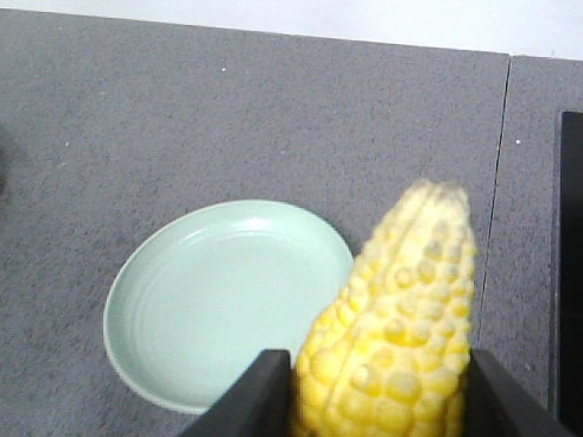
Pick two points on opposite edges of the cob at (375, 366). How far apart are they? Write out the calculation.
Physical size ≈ 3.2 cm
Endpoints: (297, 362), (464, 372)
Size in pixels = √((464 − 297)² + (372 − 362)²) = 167 px
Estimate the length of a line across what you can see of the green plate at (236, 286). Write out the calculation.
Physical size ≈ 20.1 cm
Endpoints: (112, 361), (334, 229)
Size in pixels = √((334 − 112)² + (361 − 229)²) = 258 px
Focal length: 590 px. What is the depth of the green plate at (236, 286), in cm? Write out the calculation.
Depth = focal length × physical size / size in pixels = 590 × 20.1 / 258 = 46.0 cm
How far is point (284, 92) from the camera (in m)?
0.685
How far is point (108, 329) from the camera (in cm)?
45.5
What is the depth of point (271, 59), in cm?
72.8
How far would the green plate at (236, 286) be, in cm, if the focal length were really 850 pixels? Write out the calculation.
Depth = focal length × physical size / size in pixels = 850 × 20.1 / 258 = 66.2 cm
